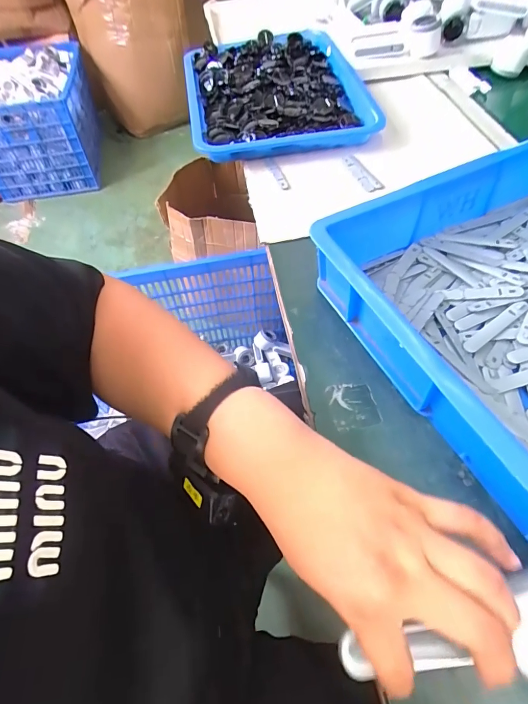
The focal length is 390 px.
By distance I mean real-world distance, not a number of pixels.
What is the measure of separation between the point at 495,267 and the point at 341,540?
0.389 m

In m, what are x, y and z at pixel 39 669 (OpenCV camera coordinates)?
(-0.110, 0.155, 0.192)

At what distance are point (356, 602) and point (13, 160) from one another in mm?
2081

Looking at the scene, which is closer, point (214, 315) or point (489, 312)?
point (489, 312)

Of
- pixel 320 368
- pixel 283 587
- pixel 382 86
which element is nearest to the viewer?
pixel 320 368

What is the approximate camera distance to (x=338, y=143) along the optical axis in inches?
26.31

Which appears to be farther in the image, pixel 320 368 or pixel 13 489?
pixel 320 368

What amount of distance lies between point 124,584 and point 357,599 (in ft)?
0.471

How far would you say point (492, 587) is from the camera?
0.207 meters

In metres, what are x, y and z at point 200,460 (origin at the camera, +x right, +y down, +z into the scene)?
(-0.046, 0.079, 0.286)

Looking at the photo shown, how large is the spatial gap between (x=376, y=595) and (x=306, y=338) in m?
0.286

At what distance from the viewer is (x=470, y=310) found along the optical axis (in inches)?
17.25

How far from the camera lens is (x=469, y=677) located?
0.270m

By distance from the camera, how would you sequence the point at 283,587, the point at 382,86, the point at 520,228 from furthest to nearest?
the point at 283,587, the point at 382,86, the point at 520,228

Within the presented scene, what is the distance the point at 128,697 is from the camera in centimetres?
23.1

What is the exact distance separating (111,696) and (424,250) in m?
0.508

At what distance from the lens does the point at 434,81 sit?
809 mm

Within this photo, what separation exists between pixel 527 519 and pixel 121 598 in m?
0.304

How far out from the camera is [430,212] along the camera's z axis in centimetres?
47.4

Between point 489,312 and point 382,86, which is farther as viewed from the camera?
point 382,86

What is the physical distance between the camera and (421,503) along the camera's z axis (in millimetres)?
245

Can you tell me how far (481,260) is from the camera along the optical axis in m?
0.474

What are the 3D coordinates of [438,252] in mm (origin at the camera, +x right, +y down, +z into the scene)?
(220, -125, 492)
